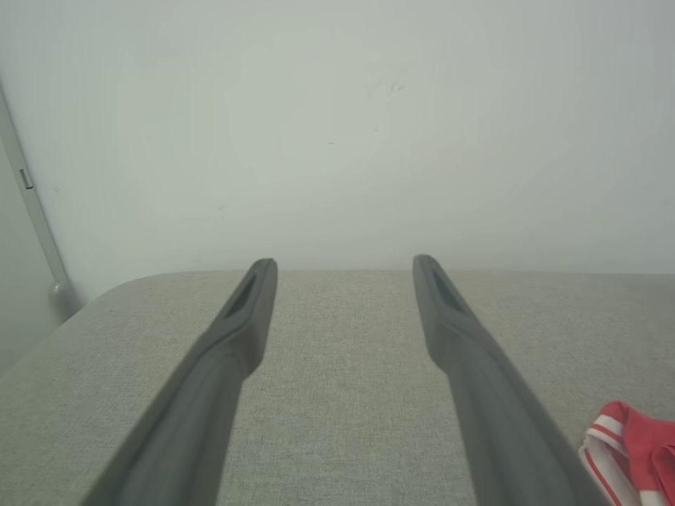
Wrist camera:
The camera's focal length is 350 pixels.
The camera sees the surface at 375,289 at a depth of 45 cm.
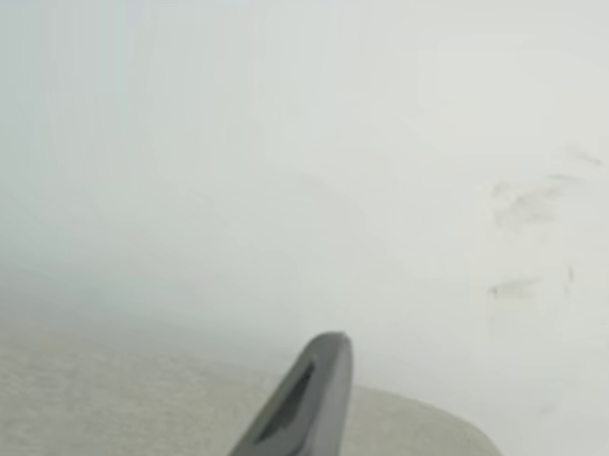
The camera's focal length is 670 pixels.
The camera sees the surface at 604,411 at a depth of 66 cm.
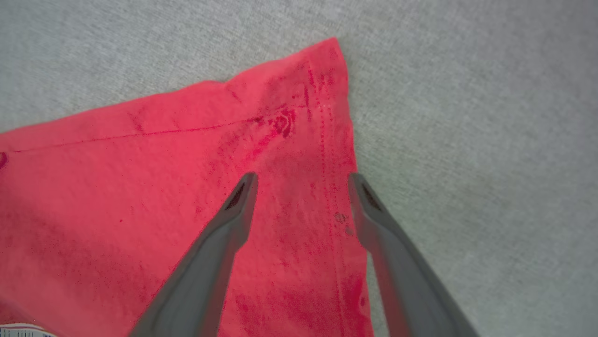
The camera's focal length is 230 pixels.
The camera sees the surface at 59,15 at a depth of 11 cm.
